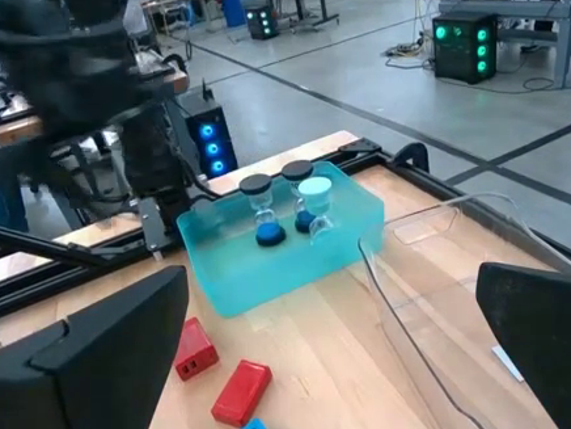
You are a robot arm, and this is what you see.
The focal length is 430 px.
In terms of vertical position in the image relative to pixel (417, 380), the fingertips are further up.
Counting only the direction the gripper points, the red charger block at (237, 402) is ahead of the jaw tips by 0.219 m.
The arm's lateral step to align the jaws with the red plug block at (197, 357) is 0.119 m to the left.
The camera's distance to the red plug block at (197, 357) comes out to 0.455 m.
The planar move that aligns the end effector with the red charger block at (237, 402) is 0.069 m to the left and 0.257 m down.
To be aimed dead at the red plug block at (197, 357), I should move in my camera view down.
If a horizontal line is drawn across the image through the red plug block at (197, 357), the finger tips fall above it.
